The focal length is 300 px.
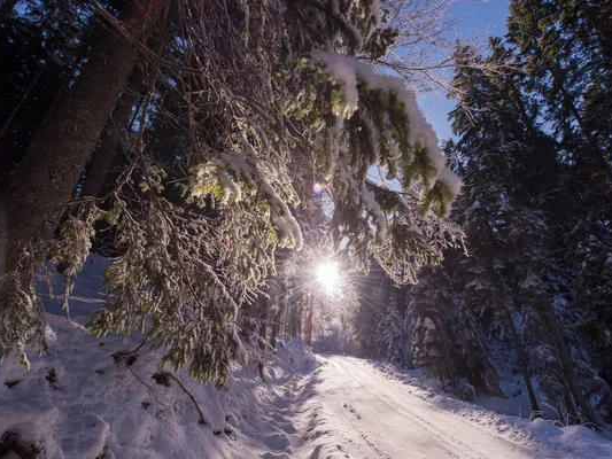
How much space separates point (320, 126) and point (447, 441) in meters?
8.42

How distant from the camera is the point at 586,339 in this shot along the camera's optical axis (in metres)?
13.5

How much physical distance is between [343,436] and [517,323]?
73.8 feet

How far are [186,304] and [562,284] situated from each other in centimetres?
1930

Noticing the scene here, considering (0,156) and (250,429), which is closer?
(250,429)

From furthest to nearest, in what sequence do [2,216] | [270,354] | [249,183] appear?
[270,354] → [2,216] → [249,183]

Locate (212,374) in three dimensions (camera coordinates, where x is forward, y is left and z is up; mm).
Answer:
(3518, 1057, -1664)

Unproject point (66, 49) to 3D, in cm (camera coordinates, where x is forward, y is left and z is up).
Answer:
(1316, 1003, 755)

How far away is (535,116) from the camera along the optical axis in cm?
1870

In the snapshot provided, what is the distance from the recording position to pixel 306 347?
32234 millimetres

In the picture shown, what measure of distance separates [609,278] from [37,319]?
18.1 meters

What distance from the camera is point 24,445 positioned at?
298 cm

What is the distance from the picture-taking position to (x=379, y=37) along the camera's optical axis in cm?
282

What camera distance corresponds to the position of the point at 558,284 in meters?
16.0

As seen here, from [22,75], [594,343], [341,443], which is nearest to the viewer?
[341,443]

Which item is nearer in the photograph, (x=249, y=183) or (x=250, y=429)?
(x=249, y=183)

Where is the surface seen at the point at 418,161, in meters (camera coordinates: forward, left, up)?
(1.84, -0.70, 0.43)

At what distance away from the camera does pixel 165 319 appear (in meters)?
3.73

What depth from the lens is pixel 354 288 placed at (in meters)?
11.9

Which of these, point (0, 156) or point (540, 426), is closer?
point (540, 426)

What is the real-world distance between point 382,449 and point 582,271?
505 inches

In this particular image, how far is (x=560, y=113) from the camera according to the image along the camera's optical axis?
648 inches

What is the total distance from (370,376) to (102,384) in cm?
1870
